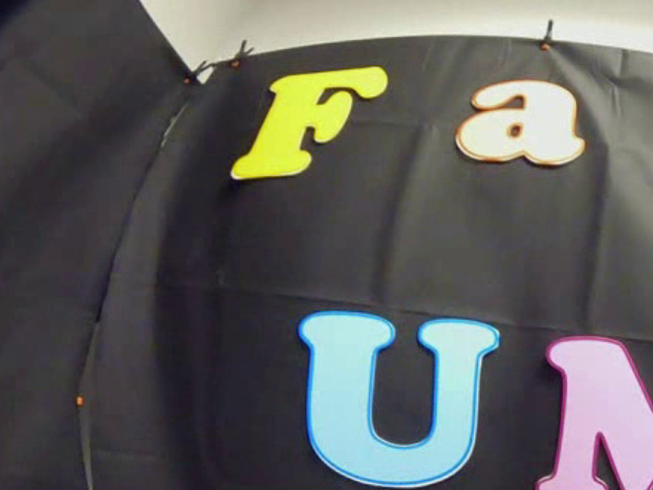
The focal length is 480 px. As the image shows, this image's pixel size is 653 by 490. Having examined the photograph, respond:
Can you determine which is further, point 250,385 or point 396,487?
point 250,385

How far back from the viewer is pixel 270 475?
31.47 inches

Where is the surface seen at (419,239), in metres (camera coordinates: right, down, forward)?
(0.157, -0.010, 0.794)

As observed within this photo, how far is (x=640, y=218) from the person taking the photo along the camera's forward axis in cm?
64.3

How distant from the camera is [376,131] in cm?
91.8

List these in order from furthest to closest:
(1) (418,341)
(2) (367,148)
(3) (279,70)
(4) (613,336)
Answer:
(3) (279,70) → (2) (367,148) → (1) (418,341) → (4) (613,336)

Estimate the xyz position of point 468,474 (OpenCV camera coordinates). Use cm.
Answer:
(20.0, 40.5, 63.6)

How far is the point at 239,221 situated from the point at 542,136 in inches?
24.26

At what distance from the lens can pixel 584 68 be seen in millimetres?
792

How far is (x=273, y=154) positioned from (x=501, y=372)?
0.691m

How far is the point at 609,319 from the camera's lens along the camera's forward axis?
0.612m

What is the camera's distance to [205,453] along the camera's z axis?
87.6 cm

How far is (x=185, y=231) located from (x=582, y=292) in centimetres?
84.4

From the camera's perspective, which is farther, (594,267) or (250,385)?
(250,385)

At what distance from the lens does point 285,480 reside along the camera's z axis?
783 millimetres

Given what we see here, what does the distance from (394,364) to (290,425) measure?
0.237 m

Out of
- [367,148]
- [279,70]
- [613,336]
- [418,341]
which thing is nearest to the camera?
[613,336]

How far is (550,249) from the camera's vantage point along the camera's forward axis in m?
0.690

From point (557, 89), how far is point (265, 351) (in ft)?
2.501

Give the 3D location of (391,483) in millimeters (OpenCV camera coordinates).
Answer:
(78, 432, 684)

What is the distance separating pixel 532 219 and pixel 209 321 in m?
0.657

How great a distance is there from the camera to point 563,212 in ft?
2.300

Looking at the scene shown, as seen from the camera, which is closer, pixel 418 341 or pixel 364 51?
pixel 418 341
